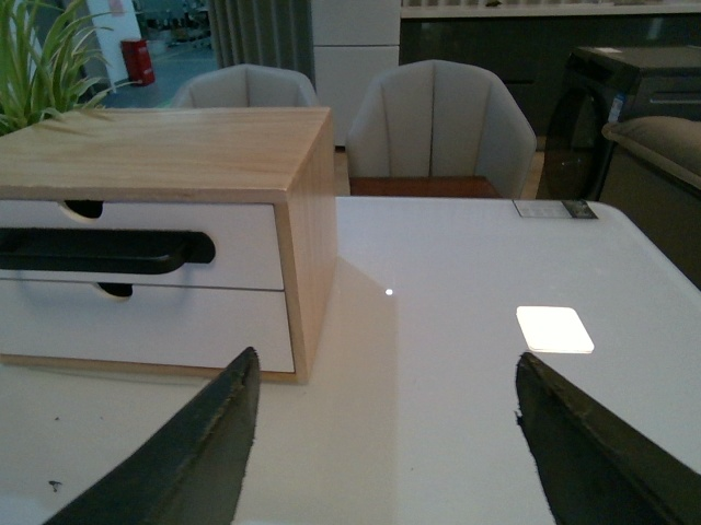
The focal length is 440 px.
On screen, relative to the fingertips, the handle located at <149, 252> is higher.
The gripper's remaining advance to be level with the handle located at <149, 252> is 233 millimetres.
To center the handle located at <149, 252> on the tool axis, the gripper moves 171 millimetres left and 95 millimetres down.
